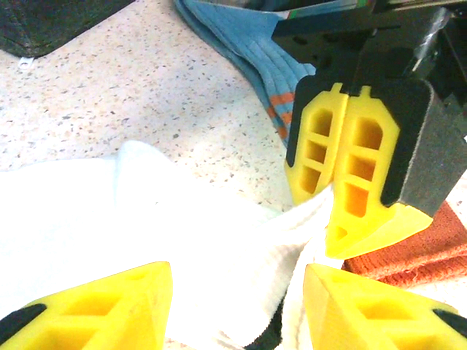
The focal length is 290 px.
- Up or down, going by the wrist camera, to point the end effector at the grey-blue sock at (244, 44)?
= up
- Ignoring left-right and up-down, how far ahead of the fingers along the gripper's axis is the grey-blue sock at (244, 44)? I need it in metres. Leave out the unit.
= 0.182
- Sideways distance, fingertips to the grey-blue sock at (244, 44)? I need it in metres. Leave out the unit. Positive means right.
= +0.004
